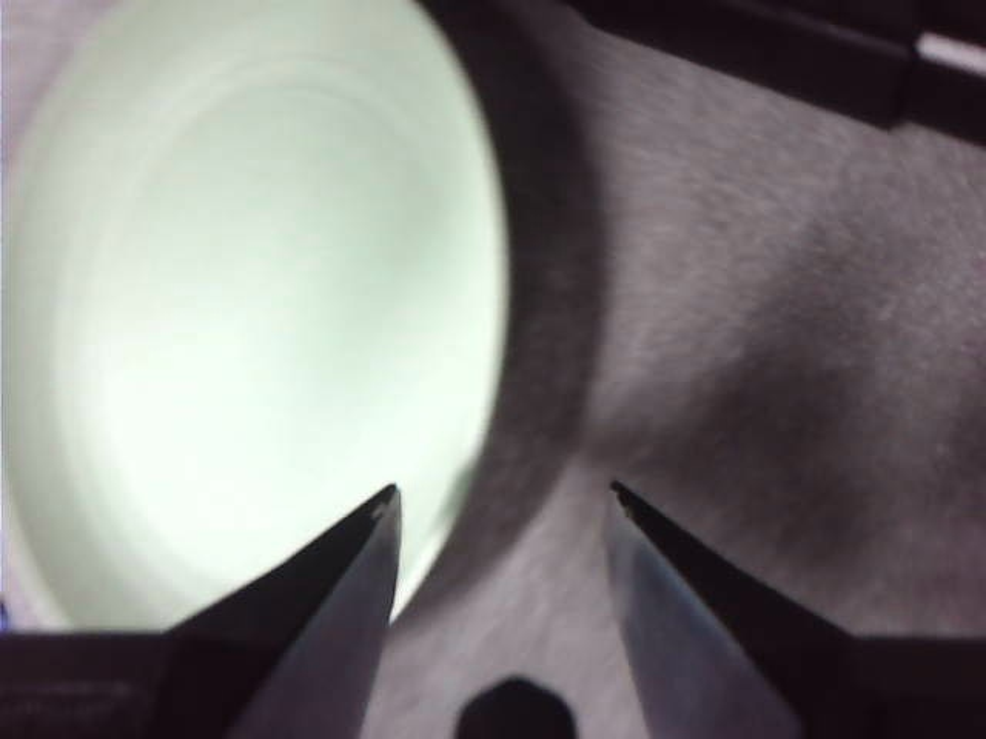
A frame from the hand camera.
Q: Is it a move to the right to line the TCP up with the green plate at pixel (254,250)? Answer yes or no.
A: no
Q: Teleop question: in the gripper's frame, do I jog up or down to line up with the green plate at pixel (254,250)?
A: up
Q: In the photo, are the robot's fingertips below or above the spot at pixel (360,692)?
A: above
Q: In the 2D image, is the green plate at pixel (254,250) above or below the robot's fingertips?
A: above
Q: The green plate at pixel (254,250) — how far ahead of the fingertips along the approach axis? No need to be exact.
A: around 0.09m
